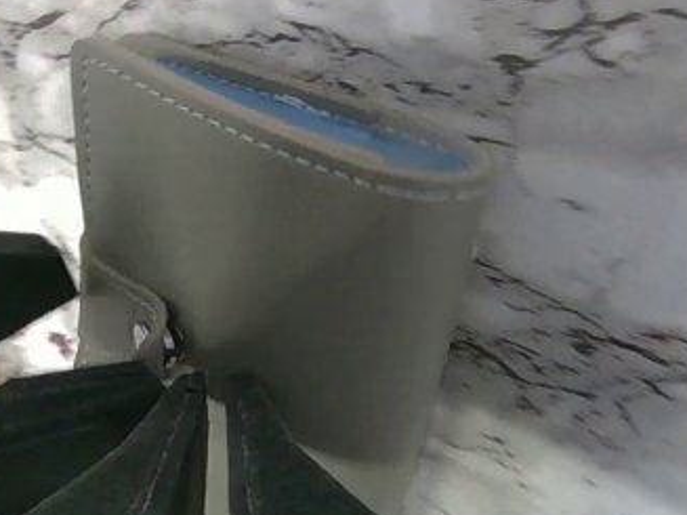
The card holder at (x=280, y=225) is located 0.040m from the end effector's fingertips.
